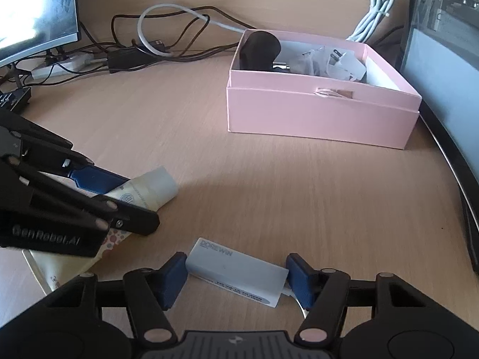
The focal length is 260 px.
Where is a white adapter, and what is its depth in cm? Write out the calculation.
Position in the image: (256, 280)
Edges: (189, 255), (282, 289)
Apparent size = sqrt((282 - 189)**2 + (289 - 255)**2) = 99 px
Real size ~ 5.3 cm
Distance from the camera = focal length * real size / apparent size = 260 * 5.3 / 99 = 13.9 cm
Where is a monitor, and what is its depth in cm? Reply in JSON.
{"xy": [441, 58], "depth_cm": 21.5}
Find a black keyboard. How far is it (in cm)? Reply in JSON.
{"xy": [21, 94], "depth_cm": 33.3}
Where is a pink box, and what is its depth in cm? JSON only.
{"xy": [266, 103], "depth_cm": 23.6}
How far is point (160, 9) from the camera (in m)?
0.400
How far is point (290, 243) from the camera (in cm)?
17.9
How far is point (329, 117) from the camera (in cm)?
23.9
